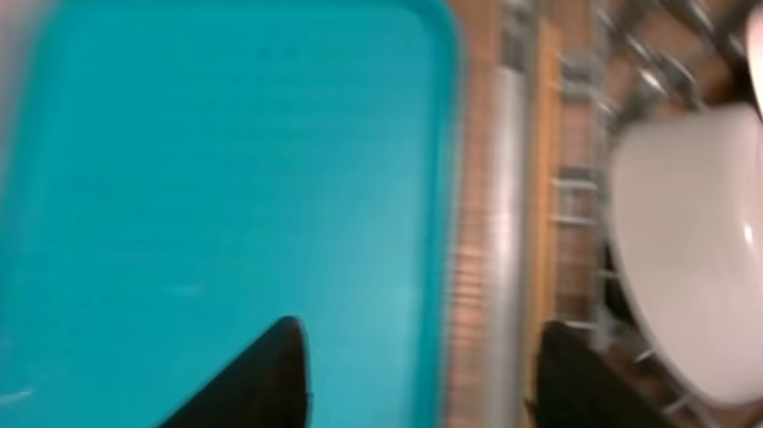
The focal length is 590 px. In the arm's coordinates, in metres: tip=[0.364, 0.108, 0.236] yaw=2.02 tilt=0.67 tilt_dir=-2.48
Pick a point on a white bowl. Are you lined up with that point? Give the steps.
White bowl: pixel (756, 309)
Going straight down, the gripper lands at: (491, 294)
Error right in the image: about 0.093 m
Error up in the image: about 0.000 m
Image right, in the arm's axes = (cos(yaw), sin(yaw)) = (cos(2.02), sin(2.02)) = (-0.434, 0.901)
Image up, in the arm's axes = (-sin(yaw), cos(yaw)) = (-0.901, -0.434)
Move = error right * image right + error up * image up = 0.093 * (-0.434, 0.901) + 0.000 * (-0.901, -0.434) = (-0.040, 0.084) m
New position = tip + move = (0.364, 0.108) + (-0.040, 0.084) = (0.324, 0.192) m
Length of the move = sqrt((-0.040)^2 + 0.084^2) = 0.093 m
Lined up (within 0.02 m)? 0.093 >= 0.02, so no
